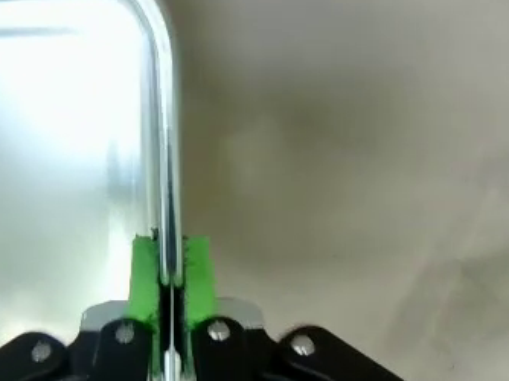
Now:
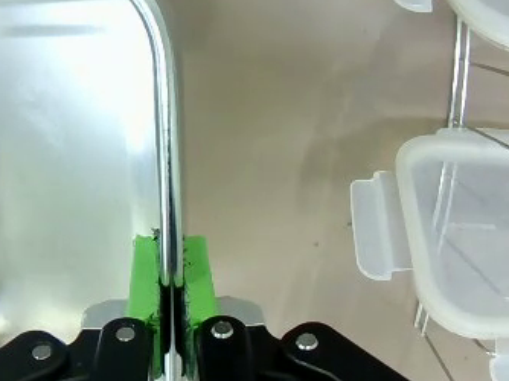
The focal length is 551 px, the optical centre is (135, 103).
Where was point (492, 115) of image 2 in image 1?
out of view
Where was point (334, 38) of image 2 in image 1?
[485, 96]
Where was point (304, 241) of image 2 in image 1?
out of view
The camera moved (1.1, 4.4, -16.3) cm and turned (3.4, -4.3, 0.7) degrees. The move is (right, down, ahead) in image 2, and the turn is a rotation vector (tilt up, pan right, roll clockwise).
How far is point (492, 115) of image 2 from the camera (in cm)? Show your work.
Match in image 1: out of view, so can't triangulate
Depth: about 29.8 cm
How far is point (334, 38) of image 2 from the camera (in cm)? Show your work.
Match in image 1: (485, 96)
Lens distortion: too large to triangulate
Depth: about 31.4 cm
